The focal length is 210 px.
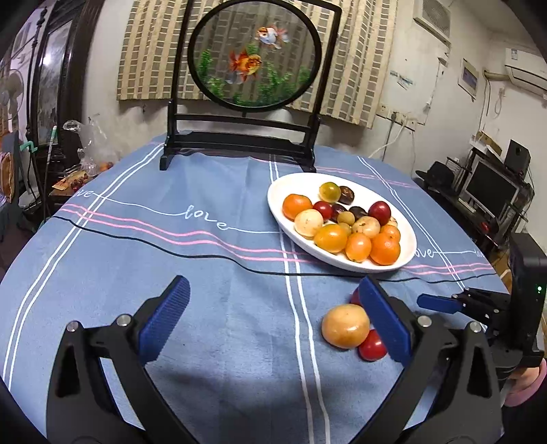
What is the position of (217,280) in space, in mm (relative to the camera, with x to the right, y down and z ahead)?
(-57, 66, 203)

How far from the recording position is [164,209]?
28.3 centimetres

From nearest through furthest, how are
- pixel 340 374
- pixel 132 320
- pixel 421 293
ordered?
1. pixel 132 320
2. pixel 340 374
3. pixel 421 293

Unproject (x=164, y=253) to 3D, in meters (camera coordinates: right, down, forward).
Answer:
(-0.126, 0.042, 0.216)

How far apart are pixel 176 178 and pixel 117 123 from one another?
1.098m

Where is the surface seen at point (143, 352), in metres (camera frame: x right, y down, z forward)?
(-0.048, 0.051, 0.055)

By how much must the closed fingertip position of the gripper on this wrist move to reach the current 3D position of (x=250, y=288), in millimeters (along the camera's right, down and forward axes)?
(-23, 38, 73)

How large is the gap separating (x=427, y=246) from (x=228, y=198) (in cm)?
38.0

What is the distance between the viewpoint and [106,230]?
21.5 centimetres

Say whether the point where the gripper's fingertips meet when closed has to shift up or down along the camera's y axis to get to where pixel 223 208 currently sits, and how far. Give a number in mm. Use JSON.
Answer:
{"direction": "up", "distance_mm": 48}

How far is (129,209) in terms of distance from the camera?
10.17 inches

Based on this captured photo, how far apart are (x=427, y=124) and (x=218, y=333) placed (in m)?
1.581

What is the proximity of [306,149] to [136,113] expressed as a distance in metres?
1.092

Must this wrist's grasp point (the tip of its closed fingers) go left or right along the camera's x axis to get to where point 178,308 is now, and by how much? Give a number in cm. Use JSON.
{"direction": "left", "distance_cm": 4.8}

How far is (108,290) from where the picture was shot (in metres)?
0.155

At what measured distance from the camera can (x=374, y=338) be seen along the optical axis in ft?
0.501

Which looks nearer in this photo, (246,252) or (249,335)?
(249,335)

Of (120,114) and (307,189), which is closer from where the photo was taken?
(307,189)

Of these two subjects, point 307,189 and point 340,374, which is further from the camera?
point 307,189

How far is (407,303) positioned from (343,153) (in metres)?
0.557

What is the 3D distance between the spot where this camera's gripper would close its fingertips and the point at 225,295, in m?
0.087

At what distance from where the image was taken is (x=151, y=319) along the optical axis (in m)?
0.067

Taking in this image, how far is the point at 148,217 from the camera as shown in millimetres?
257

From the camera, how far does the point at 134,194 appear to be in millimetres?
294

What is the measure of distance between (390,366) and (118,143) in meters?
1.537

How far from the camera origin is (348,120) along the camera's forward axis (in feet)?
3.051

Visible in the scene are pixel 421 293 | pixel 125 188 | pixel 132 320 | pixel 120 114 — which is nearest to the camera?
pixel 132 320
